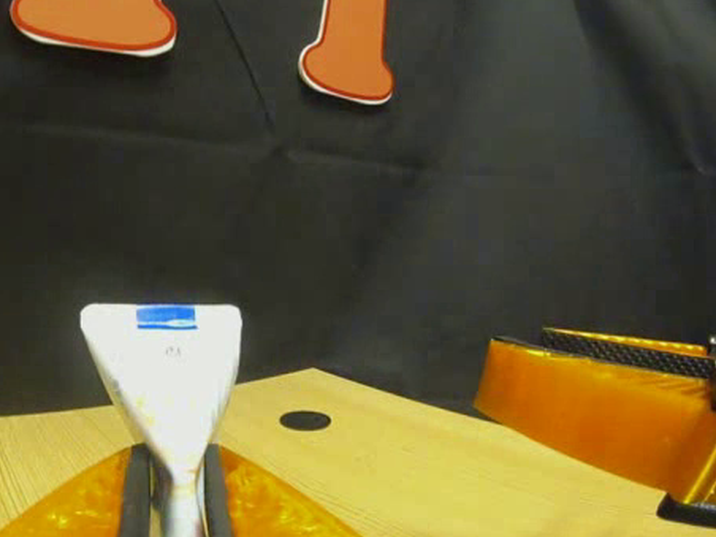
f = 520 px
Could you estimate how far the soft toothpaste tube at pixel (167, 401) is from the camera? Looks like 12.4 cm.
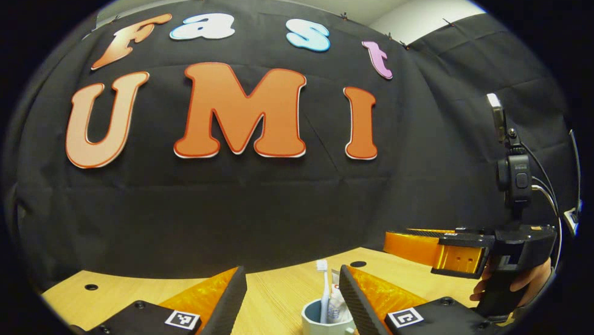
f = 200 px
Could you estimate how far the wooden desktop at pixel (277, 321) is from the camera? Looks like 30.8 cm.
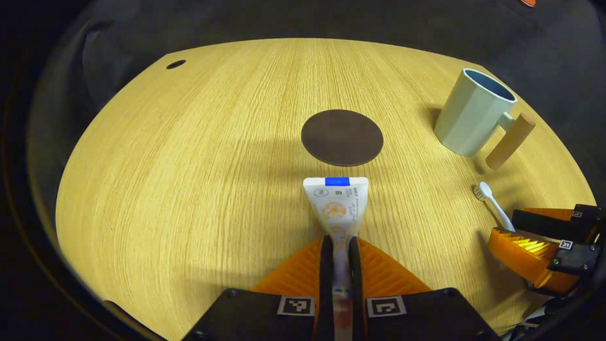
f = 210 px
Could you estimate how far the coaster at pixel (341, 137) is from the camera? Looks like 21.4 cm.
